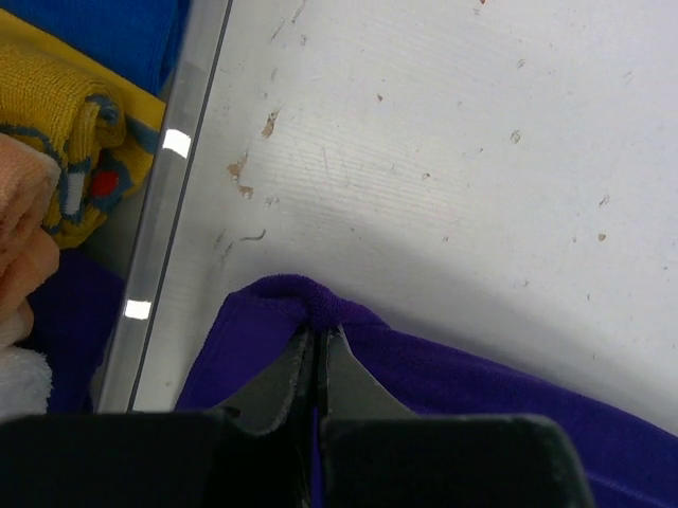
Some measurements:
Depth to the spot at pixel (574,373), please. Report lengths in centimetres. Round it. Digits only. 33
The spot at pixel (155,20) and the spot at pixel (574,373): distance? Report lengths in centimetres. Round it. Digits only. 37
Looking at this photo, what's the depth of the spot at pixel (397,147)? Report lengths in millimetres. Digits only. 260
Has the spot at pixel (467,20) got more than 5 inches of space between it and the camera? yep
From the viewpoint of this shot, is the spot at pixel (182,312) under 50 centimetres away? yep
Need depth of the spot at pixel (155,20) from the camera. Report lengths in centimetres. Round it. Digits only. 17
